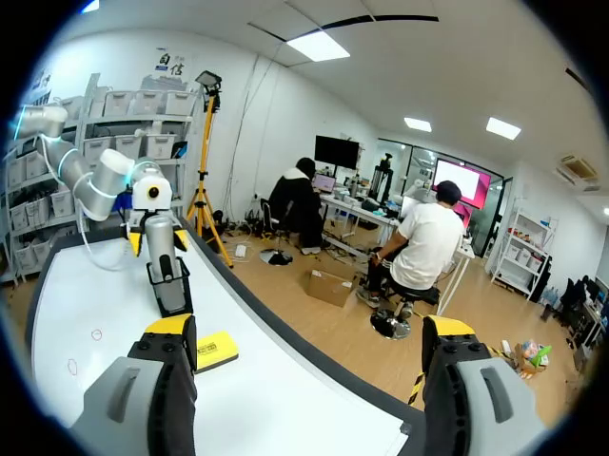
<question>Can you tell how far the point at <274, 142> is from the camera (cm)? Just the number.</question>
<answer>290.9</answer>
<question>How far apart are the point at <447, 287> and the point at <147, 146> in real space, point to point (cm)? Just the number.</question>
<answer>317.1</answer>
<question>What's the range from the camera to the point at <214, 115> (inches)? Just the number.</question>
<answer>79.9</answer>
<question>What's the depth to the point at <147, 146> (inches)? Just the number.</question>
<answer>46.4</answer>
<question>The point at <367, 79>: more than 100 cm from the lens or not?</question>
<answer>yes</answer>
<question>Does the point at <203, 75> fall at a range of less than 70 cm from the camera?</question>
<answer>no</answer>
